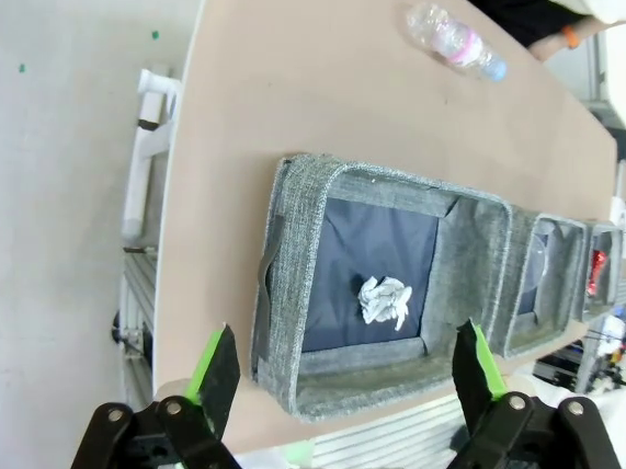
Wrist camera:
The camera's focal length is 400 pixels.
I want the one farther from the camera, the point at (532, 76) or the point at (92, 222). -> the point at (92, 222)
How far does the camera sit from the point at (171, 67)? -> 1108 mm
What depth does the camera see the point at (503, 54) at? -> 538 mm
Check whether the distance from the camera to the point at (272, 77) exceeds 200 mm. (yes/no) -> yes
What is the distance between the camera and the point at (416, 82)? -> 442 mm
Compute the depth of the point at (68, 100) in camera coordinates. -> 958 mm
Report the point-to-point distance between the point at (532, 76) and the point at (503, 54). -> 104 mm
